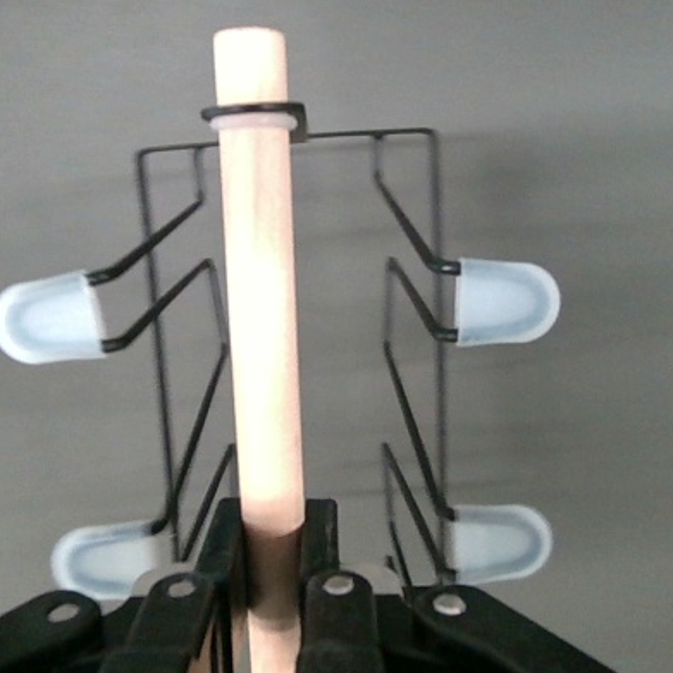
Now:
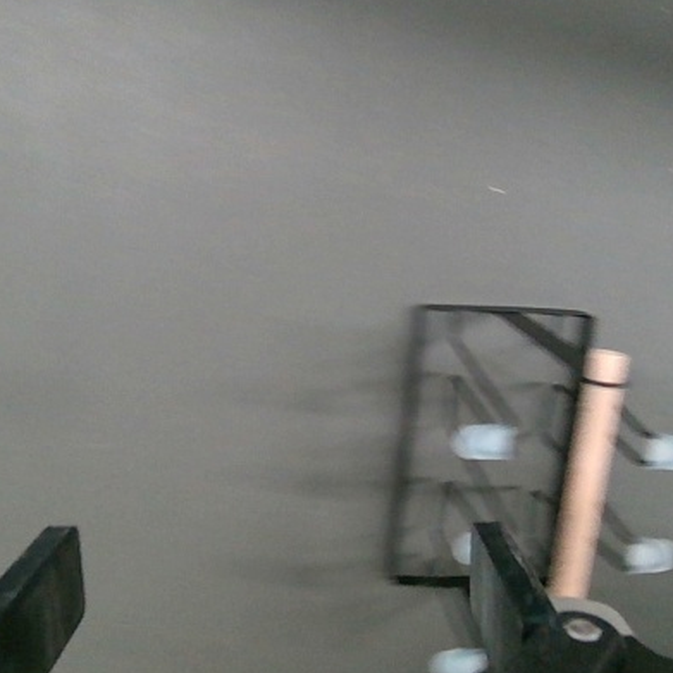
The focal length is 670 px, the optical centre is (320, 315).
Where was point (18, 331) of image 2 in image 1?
[430, 388]
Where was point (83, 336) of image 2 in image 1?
[502, 374]
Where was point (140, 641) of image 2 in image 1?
[605, 648]
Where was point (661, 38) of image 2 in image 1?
out of view
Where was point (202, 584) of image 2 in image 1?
[665, 583]
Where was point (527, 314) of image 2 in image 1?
out of view
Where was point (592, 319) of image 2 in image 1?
out of view
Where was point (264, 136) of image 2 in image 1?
out of view
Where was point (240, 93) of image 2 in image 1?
[647, 50]
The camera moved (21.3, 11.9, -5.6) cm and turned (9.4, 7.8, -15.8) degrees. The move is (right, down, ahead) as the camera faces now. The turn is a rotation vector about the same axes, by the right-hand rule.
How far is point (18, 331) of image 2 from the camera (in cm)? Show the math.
Same point in image 1: (430, 388)
Lens distortion: small
Corrected for the turn = (430, 388) rotated by (-9.4, -7.8, 15.8) degrees = (301, 515)
Parallax in x = 301 − 18 = 283 px
Pixels from centre = 301 − 320 = -19 px
Depth = (focal length × move right − pixels from centre × move ahead) ÷ parallax = (670 × 21.3 − (-19) × (-5.6)) ÷ 283 = (14271 − 106.4) ÷ 283 = 14164.6 ÷ 283 = 50.1 cm
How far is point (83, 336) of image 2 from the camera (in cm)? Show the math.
Same point in image 1: (502, 374)
Lens distortion: small
Corrected for the turn = (502, 374) rotated by (-9.4, -7.8, 15.8) degrees = (374, 519)
Parallax in x = 374 − 83 = 291 px
Pixels from centre = 374 − 320 = 54 px
Depth = (focal length × move right − pixels from centre × move ahead) ÷ parallax = (670 × 21.3 − 54 × (-5.6)) ÷ 291 = (14271 − (-302.4)) ÷ 291 = 14573.4 ÷ 291 = 50.1 cm
